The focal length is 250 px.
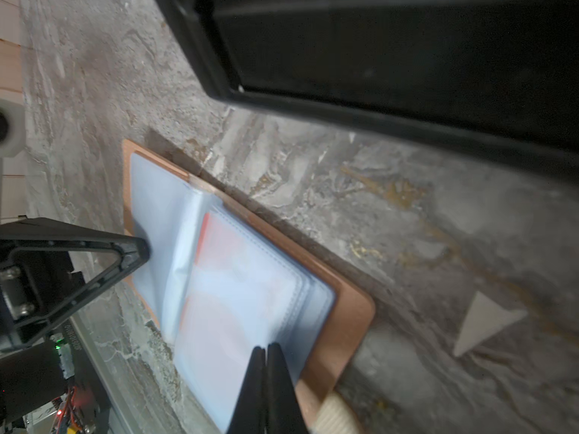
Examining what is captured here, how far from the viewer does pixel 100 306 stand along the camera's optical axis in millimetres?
227

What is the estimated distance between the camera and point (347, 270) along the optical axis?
0.302ft

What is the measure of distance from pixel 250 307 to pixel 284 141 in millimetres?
67

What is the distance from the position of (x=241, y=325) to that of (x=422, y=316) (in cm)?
7.0

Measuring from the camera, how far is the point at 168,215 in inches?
5.36

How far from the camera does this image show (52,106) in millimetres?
257

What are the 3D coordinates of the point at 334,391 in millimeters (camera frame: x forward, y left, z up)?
(98, -16, -62)

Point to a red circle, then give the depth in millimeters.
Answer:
(218, 239), 114 millimeters

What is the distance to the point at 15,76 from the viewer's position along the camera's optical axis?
36.0 cm

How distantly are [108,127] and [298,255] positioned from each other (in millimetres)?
187

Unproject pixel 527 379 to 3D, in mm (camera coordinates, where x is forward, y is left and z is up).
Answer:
(70, -59, -38)

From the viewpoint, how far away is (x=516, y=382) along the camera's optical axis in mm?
72

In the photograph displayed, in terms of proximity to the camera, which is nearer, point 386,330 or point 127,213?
point 386,330

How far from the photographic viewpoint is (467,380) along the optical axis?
7.7cm

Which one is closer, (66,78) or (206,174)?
(206,174)

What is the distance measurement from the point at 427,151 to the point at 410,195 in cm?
1.2

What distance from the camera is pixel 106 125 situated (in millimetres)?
186

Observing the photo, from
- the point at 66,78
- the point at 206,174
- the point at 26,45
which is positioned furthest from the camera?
the point at 26,45
